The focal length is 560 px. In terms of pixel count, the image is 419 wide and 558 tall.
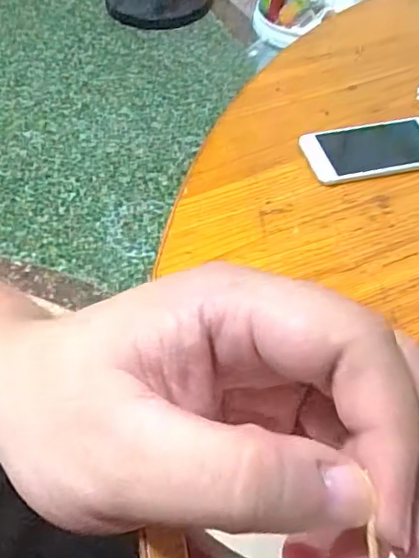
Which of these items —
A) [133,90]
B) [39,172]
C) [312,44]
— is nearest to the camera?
[312,44]

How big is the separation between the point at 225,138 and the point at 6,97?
4.911ft

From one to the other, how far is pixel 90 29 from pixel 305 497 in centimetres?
223.1

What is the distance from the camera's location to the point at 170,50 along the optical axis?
1.948 metres

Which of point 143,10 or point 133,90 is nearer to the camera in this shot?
point 133,90

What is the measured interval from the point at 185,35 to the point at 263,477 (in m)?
2.080

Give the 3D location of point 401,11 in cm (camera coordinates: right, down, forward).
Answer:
(22.5, -31.4, 65.3)

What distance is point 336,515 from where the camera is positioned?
0.132 m

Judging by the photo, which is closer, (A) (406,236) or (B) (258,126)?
(A) (406,236)

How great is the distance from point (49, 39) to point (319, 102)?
5.690 feet

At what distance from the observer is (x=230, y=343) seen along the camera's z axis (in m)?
0.147

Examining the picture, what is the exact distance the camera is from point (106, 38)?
6.621 feet

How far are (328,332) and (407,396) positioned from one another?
0.075 ft

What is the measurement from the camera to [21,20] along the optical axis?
2.136m

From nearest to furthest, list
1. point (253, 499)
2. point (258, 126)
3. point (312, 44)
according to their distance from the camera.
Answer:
1. point (253, 499)
2. point (258, 126)
3. point (312, 44)

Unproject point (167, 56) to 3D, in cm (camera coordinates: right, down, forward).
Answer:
(-14.8, -78.0, 193.4)

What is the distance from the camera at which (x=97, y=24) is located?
6.791 ft

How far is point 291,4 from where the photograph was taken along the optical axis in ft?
4.882

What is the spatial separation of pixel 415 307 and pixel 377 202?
10.4cm

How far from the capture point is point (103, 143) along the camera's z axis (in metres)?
1.647

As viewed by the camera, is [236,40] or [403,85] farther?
[236,40]

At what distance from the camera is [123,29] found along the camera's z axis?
2036mm

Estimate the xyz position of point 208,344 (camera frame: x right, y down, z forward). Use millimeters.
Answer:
(0, 17, 148)
